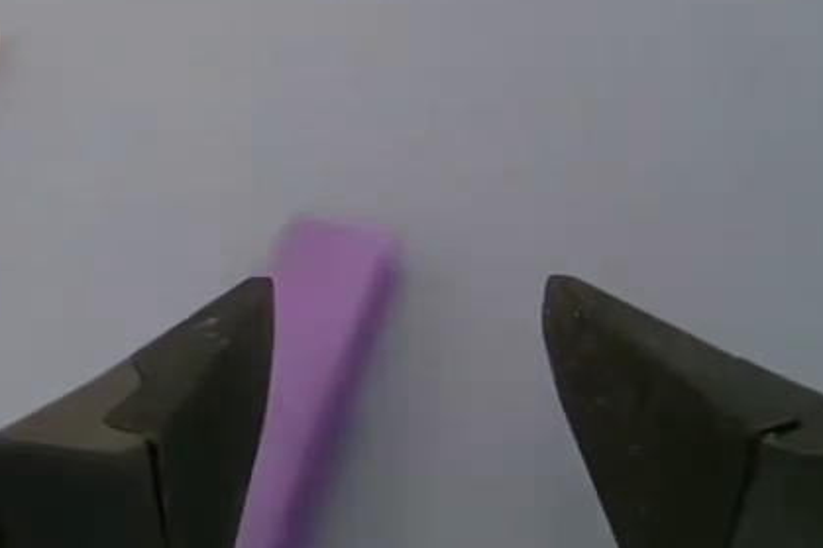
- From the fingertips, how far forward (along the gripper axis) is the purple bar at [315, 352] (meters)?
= 0.023
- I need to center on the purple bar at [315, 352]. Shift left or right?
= left
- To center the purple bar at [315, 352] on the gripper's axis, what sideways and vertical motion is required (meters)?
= 0.018 to the left / 0.022 down
